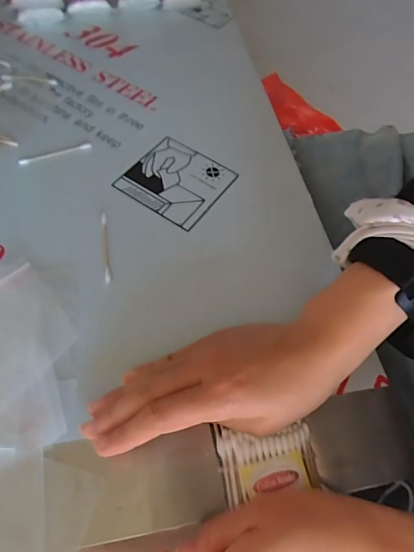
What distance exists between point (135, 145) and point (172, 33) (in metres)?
0.248

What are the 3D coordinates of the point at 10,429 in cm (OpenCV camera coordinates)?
(-12.6, 9.9, 25.3)

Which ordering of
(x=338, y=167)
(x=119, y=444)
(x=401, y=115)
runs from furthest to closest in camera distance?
(x=401, y=115), (x=338, y=167), (x=119, y=444)

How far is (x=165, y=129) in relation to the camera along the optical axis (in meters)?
0.425

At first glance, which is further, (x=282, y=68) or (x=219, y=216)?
(x=282, y=68)

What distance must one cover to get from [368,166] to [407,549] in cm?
32.5

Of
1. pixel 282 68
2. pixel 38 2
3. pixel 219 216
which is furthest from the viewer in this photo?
pixel 282 68

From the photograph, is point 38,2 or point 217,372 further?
point 38,2

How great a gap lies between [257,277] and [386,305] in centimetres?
11.7

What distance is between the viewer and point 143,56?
1.696 ft

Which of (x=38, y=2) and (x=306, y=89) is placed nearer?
(x=38, y=2)

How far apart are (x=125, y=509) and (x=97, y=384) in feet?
0.264

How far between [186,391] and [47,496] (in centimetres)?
10.9

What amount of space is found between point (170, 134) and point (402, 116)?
1.673 metres

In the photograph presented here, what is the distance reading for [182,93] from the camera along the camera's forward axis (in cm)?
47.6

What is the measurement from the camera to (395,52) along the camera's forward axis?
4.981 ft

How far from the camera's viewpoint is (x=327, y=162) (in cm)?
42.3

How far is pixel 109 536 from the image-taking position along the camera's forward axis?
9.12 inches

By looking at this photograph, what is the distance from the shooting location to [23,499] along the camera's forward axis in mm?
238

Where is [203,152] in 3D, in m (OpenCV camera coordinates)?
(-0.004, -0.129, 0.409)

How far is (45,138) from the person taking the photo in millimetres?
408

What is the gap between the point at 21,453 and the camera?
0.815 feet

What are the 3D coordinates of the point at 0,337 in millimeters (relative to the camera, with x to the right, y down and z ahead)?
(-149, 44, 285)
